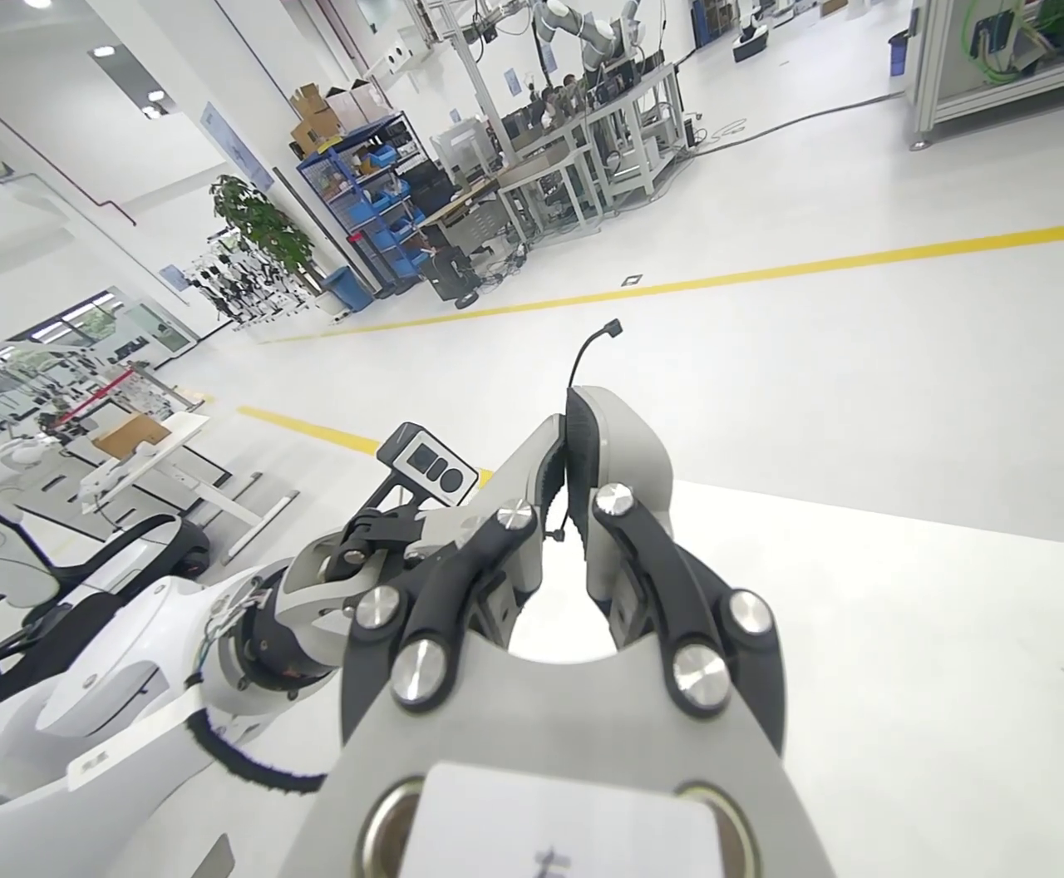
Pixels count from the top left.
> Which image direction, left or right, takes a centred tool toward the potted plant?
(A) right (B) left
B
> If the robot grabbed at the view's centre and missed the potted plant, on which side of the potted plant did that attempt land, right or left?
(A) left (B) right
B
